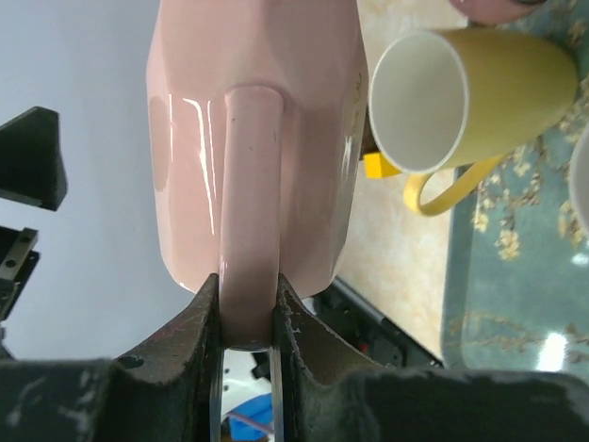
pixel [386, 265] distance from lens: 48.2 centimetres.
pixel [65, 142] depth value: 58.4 centimetres.
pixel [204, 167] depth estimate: 12.4 centimetres.
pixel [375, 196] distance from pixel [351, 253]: 10.2 centimetres.
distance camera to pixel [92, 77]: 57.1 centimetres.
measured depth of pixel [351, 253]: 54.1 centimetres.
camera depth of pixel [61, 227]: 62.5 centimetres.
